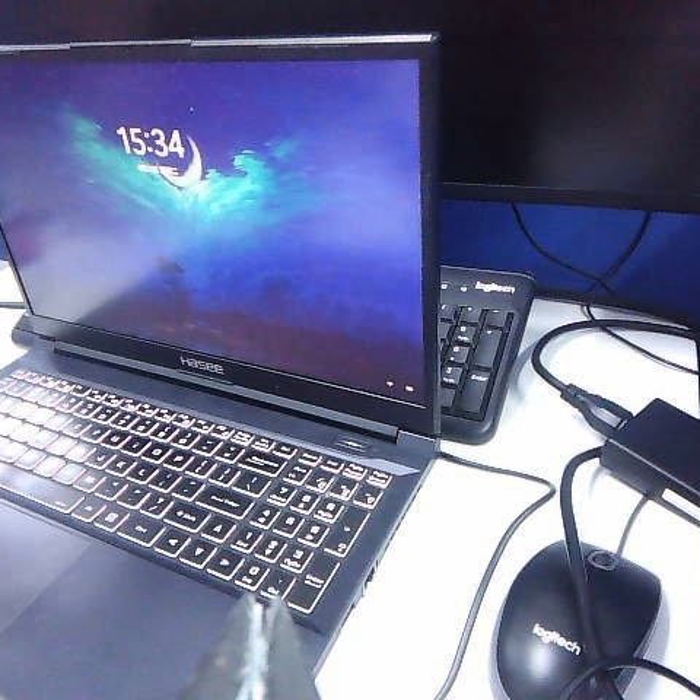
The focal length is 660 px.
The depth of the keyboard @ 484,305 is 50.0 cm.
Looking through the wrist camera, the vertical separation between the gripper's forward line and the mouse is 17.2 cm down.
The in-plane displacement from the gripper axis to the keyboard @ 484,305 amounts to 12.3 cm to the right and 15.2 cm down.
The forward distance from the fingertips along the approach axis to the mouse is 11.3 cm.
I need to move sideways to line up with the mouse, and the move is 9.8 cm to the right.
